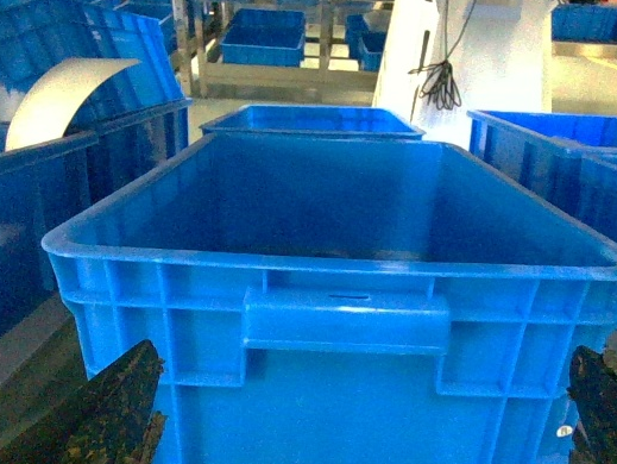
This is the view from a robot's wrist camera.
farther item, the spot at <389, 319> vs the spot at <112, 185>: The spot at <112, 185>.
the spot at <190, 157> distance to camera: 0.495 metres.
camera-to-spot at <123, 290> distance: 0.245 metres.
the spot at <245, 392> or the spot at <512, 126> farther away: The spot at <512, 126>.
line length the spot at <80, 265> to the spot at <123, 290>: 0.024 metres.
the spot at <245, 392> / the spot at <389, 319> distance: 0.096 metres.
